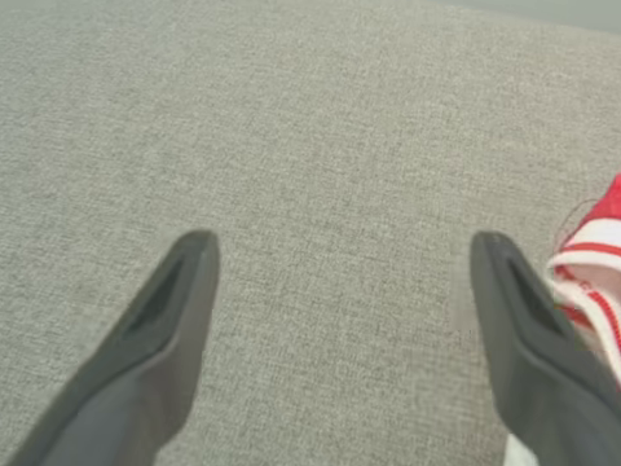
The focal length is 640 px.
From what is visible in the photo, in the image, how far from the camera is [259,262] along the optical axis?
22.0cm

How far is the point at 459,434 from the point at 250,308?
75 millimetres

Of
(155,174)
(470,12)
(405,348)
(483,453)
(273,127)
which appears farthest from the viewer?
(470,12)

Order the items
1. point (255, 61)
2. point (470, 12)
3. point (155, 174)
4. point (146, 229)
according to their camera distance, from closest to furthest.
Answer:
point (146, 229) → point (155, 174) → point (255, 61) → point (470, 12)

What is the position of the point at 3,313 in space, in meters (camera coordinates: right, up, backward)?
(-0.097, -0.025, -0.200)

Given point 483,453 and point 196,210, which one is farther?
point 196,210

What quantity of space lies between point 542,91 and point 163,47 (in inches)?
7.91

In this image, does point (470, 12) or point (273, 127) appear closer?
point (273, 127)

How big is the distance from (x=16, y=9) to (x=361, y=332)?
0.31m

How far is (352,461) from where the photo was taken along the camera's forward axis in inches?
6.81

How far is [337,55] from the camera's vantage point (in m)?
0.34

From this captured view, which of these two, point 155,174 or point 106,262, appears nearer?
point 106,262

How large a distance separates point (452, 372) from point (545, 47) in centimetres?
25.7

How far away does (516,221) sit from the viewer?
0.794ft

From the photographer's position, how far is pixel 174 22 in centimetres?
35.9

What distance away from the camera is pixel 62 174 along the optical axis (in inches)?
9.86

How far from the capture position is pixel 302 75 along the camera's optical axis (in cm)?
31.7

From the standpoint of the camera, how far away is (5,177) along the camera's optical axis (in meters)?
0.25

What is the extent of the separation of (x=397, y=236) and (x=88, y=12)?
25.4 centimetres

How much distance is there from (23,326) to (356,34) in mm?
247

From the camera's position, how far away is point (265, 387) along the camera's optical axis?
0.612ft

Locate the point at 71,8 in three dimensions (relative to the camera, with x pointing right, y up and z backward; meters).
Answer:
(-0.143, 0.136, -0.376)

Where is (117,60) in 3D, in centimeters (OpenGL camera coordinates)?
(-9.9, 9.0, -32.3)
